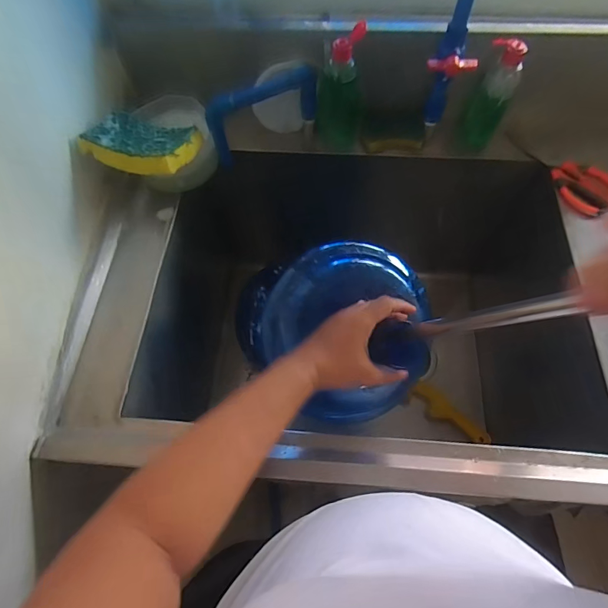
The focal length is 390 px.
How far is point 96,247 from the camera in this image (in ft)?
1.92

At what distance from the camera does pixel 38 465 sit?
472 millimetres

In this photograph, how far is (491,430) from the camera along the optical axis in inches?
32.39

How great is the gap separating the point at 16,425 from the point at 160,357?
0.634ft

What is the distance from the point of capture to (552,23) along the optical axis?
568 mm

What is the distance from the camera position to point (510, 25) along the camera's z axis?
0.58 meters

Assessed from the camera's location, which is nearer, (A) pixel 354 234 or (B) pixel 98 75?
(B) pixel 98 75

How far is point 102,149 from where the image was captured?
0.54m

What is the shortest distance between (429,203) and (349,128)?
0.988ft

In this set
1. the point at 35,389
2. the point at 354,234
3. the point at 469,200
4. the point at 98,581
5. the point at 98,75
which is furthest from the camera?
the point at 354,234

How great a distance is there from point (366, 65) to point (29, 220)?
0.63 metres

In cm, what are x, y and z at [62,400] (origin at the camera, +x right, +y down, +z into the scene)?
(-30.4, 12.1, 49.3)

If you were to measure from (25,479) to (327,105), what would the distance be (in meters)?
0.66

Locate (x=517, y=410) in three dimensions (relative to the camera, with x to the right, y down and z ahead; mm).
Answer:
(449, 223, 822)

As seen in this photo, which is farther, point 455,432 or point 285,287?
point 455,432

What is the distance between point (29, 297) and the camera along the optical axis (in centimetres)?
45.7

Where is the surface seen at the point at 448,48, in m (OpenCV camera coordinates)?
(0.198, -0.352, 0.538)

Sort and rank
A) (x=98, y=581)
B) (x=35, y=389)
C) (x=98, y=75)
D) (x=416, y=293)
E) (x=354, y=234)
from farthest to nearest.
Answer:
(x=354, y=234), (x=98, y=75), (x=416, y=293), (x=35, y=389), (x=98, y=581)

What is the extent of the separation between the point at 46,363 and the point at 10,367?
0.06 m

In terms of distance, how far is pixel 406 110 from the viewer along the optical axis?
80.3 centimetres

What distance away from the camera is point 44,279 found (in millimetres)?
479

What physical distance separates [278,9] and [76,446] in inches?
27.40

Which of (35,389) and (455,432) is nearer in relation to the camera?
(35,389)
